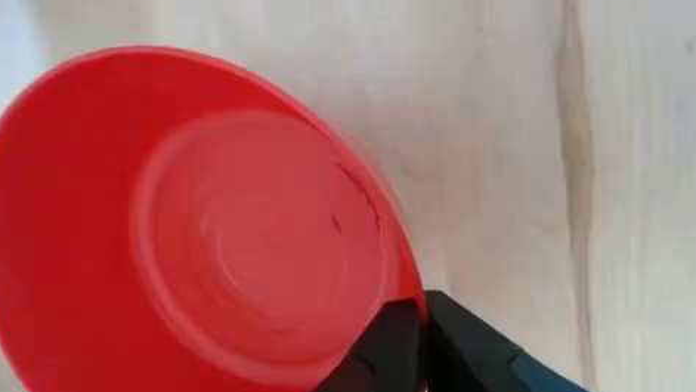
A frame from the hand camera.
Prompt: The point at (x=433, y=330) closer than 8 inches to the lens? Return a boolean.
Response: True

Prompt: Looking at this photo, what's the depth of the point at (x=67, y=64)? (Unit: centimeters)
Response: About 11.0 centimeters.

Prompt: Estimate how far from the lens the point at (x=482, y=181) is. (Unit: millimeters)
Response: I'd estimate 175 millimeters.

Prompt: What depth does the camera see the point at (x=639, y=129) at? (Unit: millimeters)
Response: Estimated at 163 millimeters.

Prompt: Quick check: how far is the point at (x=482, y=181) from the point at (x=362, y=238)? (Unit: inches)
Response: Around 2.4 inches, point to point.

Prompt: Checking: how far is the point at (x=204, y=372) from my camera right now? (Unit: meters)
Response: Around 0.143 meters.

